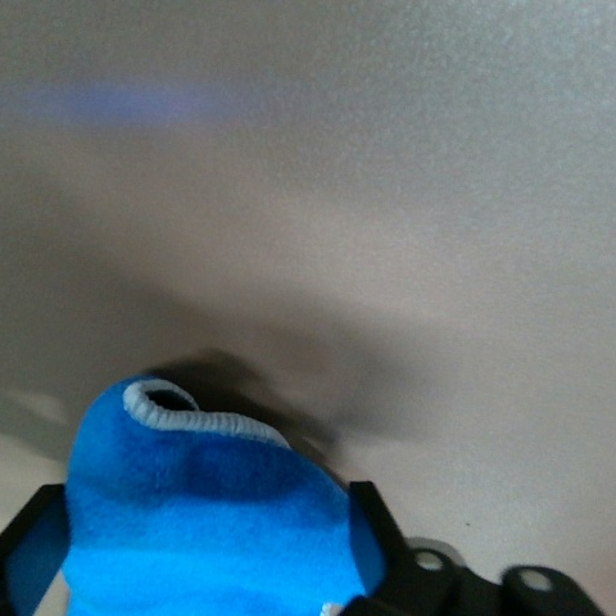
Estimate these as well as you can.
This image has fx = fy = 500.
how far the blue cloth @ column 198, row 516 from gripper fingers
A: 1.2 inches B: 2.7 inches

A

